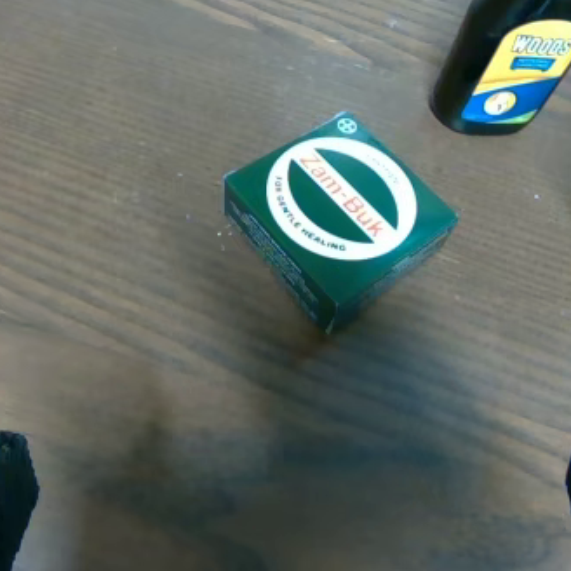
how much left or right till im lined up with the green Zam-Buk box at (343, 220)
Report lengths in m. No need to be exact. 0.02 metres to the right, approximately.
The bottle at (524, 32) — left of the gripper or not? no
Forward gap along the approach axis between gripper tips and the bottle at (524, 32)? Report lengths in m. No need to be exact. The bottle at (524, 32) is 0.17 metres ahead.
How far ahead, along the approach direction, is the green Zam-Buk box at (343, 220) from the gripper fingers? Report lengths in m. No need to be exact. 0.12 metres in the pointing direction.
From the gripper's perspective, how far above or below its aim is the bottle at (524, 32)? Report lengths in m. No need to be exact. Roughly 0.05 metres up.
